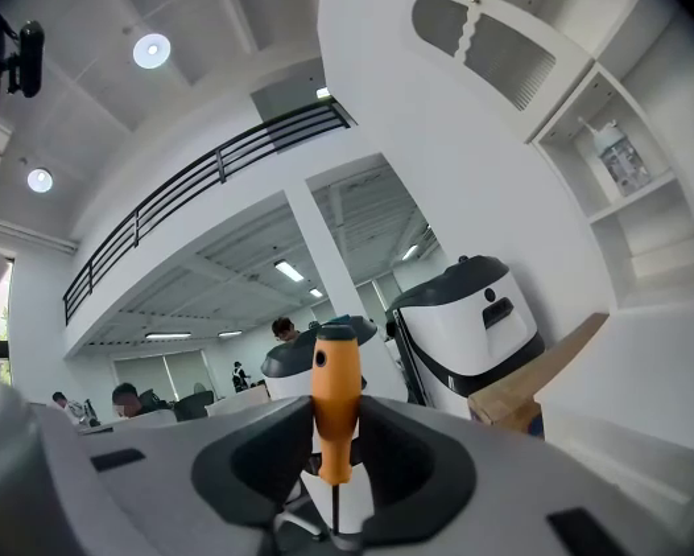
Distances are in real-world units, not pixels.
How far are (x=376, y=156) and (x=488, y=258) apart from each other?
1.578 meters

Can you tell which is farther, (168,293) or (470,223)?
(168,293)

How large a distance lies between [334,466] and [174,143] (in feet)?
14.165

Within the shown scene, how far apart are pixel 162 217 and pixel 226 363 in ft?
16.979

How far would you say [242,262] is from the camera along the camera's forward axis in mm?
3066

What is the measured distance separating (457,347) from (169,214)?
3262 mm

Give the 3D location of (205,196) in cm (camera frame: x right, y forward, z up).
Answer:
(-150.2, 178.9, 91.6)

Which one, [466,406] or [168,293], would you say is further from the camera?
[168,293]

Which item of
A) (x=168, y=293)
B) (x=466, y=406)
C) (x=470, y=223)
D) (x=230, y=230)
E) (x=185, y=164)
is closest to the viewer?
(x=466, y=406)

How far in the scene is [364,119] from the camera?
172.5cm

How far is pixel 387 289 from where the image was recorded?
612.8 cm

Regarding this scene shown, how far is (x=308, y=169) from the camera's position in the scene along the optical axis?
1.776m

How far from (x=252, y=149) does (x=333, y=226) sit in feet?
5.160

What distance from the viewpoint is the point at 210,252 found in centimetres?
241.5

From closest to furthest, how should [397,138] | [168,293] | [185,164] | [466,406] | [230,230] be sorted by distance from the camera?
1. [466,406]
2. [397,138]
3. [230,230]
4. [185,164]
5. [168,293]

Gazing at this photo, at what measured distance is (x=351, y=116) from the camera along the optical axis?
2168mm

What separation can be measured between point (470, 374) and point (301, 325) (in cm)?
587.6

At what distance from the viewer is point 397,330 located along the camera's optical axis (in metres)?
1.047

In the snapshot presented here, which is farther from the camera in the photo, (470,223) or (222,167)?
(222,167)

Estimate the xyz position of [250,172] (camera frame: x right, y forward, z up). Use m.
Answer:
(-0.975, 1.805, 1.105)

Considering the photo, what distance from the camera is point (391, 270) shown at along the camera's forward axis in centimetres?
631.8

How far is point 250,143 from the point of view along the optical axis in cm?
216.2

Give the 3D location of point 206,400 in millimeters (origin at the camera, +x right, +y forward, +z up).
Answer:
(-1044, 1109, -898)
